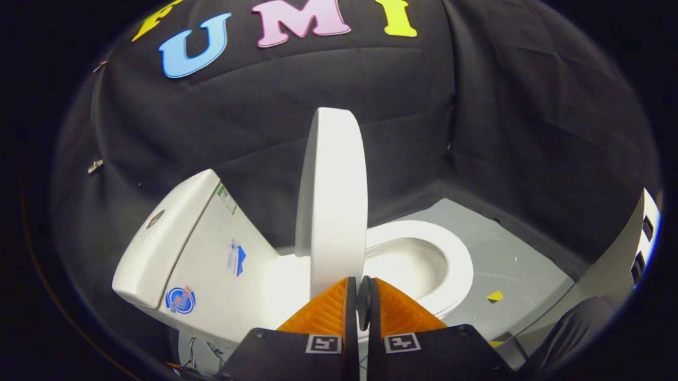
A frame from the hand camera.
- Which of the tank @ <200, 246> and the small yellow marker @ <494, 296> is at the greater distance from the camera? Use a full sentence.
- Between the tank @ <200, 246> and the small yellow marker @ <494, 296>, the one lying at greater depth is the small yellow marker.
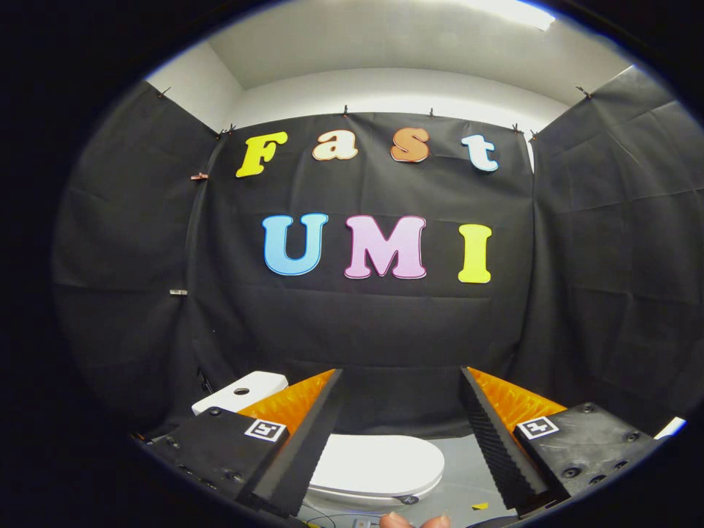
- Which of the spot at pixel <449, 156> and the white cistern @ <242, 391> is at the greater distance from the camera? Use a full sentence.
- Between the spot at pixel <449, 156> and the white cistern @ <242, 391>, the one lying at greater depth is the spot at pixel <449, 156>.
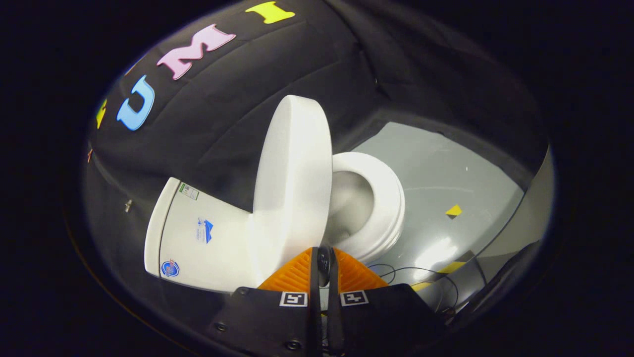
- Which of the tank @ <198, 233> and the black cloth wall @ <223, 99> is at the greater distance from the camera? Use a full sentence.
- Between the tank @ <198, 233> and the black cloth wall @ <223, 99>, the one lying at greater depth is the black cloth wall.
